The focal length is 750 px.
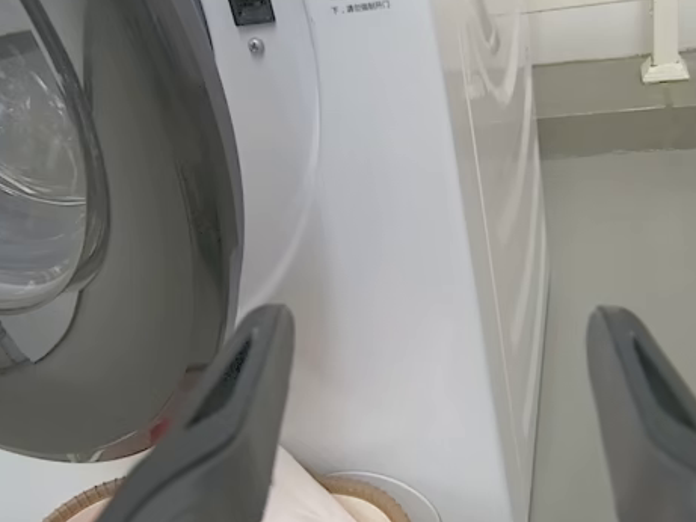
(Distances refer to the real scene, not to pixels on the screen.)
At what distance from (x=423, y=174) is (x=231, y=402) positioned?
1.080 feet

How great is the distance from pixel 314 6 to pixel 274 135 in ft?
0.297

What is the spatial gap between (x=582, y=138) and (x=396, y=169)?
0.908 meters

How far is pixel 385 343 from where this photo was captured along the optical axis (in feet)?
1.592

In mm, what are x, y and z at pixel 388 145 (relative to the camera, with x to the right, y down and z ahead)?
(22, -63, 405)

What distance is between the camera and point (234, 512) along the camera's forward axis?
0.086 m

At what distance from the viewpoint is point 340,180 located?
42.5cm

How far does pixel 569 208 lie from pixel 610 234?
0.100 metres

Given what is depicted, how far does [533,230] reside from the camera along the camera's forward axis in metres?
0.766

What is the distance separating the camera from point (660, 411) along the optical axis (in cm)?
8.6

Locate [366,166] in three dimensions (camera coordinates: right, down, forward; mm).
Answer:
(9, -53, 416)

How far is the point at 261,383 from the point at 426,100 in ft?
1.025

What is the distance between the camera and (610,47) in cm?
134.2

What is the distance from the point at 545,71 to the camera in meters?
1.389

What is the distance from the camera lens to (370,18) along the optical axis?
0.370 metres

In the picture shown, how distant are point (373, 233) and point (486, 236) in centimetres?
8.4

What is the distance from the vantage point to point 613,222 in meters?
1.044

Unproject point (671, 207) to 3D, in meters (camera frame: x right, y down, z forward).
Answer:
(0.471, -0.079, 1.047)
